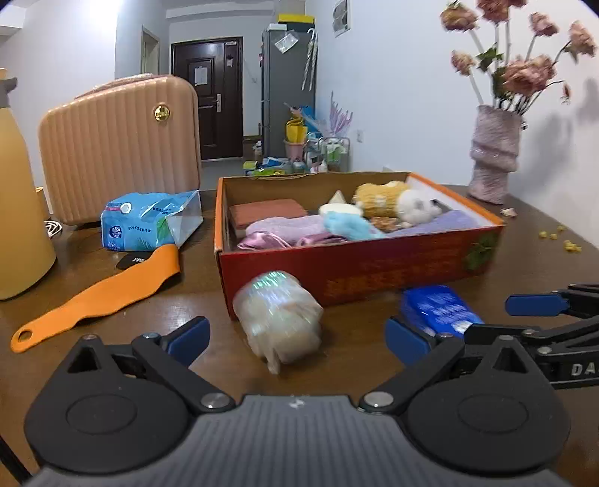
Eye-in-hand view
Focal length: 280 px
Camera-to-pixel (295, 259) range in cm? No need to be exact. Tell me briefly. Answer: The camera is 21 cm from pixel (295, 259).
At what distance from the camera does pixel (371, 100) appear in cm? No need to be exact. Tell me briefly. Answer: It's about 155 cm away.
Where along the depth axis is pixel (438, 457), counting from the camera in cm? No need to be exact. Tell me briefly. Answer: I'd say 4 cm.
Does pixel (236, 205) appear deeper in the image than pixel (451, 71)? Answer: nope
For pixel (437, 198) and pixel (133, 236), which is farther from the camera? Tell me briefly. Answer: Pixel (437, 198).
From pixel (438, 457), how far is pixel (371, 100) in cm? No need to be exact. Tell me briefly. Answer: Best guess: 185 cm.
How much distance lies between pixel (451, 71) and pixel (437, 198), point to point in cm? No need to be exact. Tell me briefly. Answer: About 88 cm.
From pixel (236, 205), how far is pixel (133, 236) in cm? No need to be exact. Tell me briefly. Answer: Approximately 16 cm.
